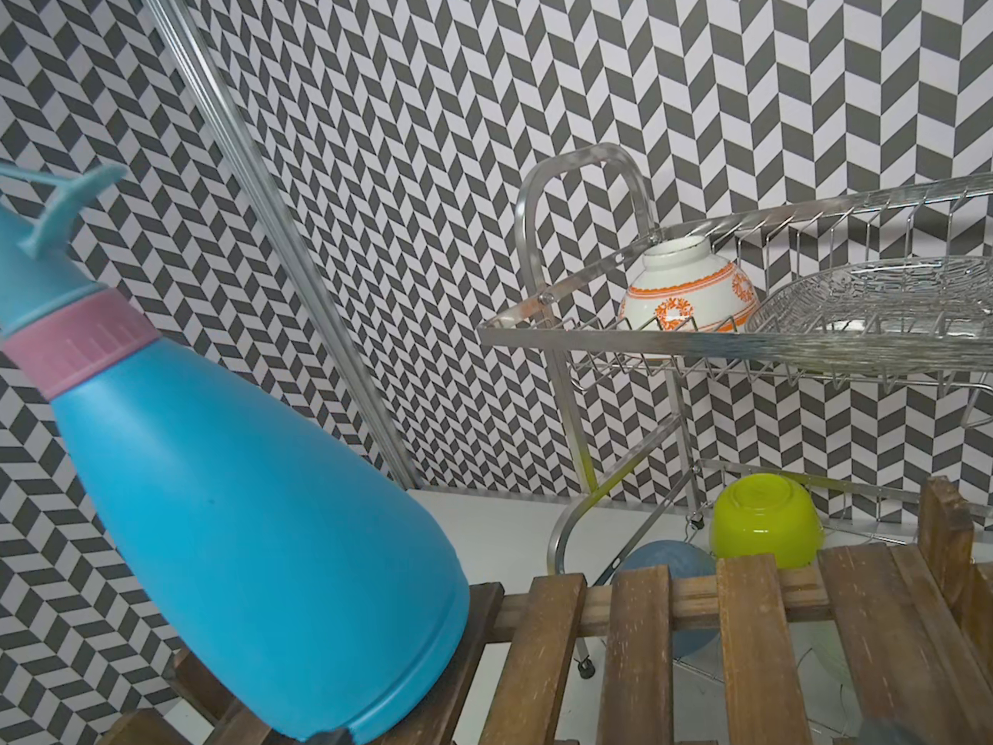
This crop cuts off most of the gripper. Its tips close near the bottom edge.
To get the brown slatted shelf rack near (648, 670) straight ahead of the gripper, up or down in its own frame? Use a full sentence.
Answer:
To aim directly at the brown slatted shelf rack near (648, 670), the end effector must shift, in its own frame, down.
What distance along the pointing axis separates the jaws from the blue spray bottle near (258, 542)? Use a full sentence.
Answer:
The approach-axis offset between the TCP and the blue spray bottle near (258, 542) is 6.9 cm.
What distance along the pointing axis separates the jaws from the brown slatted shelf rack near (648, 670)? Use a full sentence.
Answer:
The approach-axis offset between the TCP and the brown slatted shelf rack near (648, 670) is 6.5 cm.
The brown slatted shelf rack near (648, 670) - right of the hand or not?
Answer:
Yes.
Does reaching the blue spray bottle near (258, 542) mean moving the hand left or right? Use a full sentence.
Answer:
The side of the gripper that the blue spray bottle near (258, 542) is on is the left.
